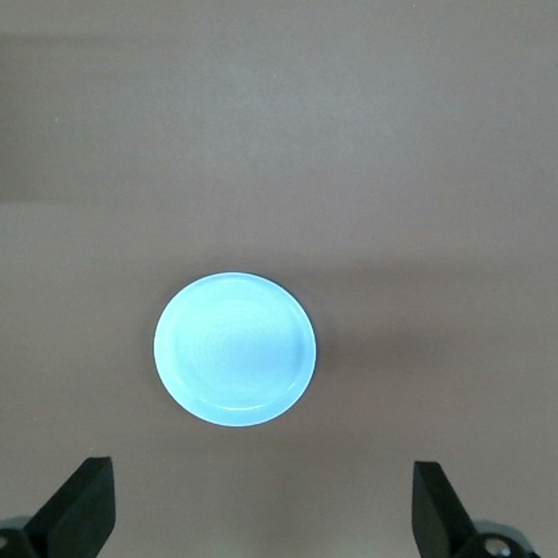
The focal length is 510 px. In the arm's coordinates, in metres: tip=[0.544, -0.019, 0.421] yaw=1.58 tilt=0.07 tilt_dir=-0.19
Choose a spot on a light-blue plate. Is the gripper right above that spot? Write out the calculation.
Light-blue plate: pixel (236, 342)
Where the gripper would land: (293, 273)
Offset right in the image ~ -0.069 m
Offset up in the image ~ -0.081 m
Image right, in the arm's axes = (cos(yaw), sin(yaw)) = (cos(1.58), sin(1.58)) = (-0.009, 1.000)
Image up, in the arm's axes = (-sin(yaw), cos(yaw)) = (-1.000, -0.009)
Move = offset right * image right + offset up * image up = -0.069 * (-0.009, 1.000) + (-0.081) * (-1.000, -0.009) = (0.082, -0.068) m
Target = tip + move = (0.544, -0.019) + (0.082, -0.068) = (0.626, -0.087) m
Distance to move = sqrt(0.082**2 + (-0.068)**2) = 0.107 m
Lined up (within 0.02 m)? 0.107 >= 0.02, so no
